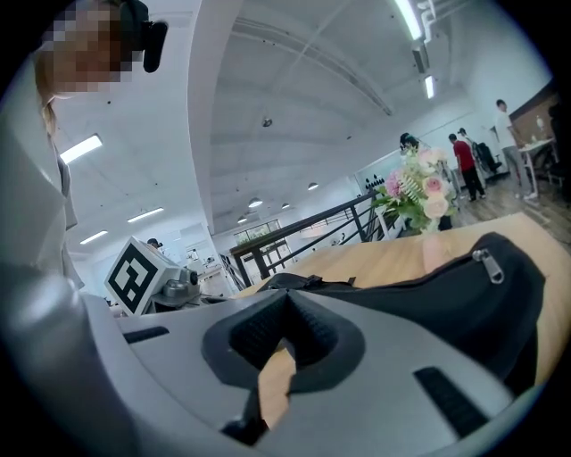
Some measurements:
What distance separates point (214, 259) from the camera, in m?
4.75
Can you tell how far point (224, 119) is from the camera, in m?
2.41
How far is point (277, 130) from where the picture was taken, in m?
3.42
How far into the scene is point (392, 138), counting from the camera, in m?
3.75
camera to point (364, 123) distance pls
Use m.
4.03
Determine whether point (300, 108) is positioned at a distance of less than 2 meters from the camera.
No
